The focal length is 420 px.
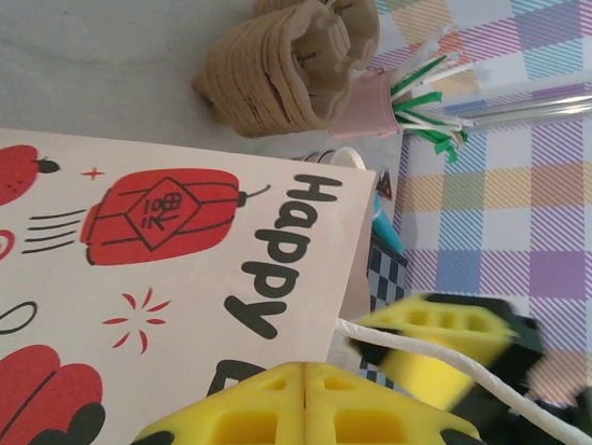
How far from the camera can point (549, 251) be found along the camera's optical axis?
0.773 m

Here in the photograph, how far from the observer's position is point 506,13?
66.1 centimetres

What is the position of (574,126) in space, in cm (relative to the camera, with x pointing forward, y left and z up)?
(81.8, -54.8, 18.9)

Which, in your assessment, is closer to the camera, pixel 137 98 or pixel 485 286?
pixel 137 98

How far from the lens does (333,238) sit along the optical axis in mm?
139

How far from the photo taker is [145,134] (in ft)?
1.331

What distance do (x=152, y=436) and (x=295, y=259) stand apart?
0.078 meters

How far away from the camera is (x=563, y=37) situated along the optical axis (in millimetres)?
686

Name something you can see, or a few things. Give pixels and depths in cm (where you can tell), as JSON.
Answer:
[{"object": "paper bag", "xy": [125, 289], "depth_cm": 13.0}, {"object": "white cord handle", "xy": [464, 365]}]

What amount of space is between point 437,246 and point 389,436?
0.873 meters

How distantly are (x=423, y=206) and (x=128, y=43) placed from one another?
2.356 ft

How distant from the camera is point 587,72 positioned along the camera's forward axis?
2.467 feet

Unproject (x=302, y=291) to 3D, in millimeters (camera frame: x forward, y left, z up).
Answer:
(128, -2, -21)

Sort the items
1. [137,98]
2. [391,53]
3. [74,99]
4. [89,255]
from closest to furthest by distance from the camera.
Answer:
[89,255], [74,99], [137,98], [391,53]

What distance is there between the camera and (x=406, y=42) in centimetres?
75.9

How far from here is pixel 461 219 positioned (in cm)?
88.7

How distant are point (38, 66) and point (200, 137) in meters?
0.167

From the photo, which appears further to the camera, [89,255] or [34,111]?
[34,111]
